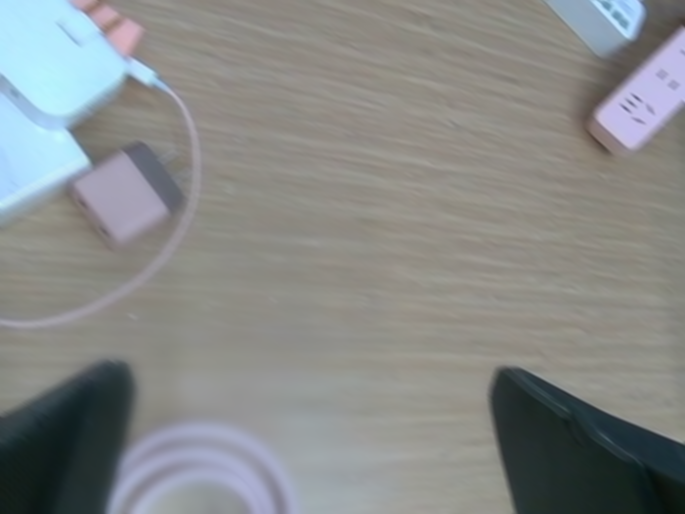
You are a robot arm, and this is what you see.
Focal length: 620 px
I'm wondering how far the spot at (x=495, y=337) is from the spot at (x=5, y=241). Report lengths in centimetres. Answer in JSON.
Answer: {"estimate_cm": 31.7}
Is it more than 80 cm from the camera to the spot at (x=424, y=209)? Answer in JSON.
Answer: {"estimate": false}
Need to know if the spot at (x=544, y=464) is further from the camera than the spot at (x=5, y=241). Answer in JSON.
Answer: {"estimate": false}
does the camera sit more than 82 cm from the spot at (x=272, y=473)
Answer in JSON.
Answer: {"estimate": false}
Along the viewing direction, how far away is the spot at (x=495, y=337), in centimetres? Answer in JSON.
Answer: {"estimate_cm": 44.2}
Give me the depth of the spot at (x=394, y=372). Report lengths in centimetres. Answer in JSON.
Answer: {"estimate_cm": 39.8}
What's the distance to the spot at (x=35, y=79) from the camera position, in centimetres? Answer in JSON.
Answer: {"estimate_cm": 29.4}
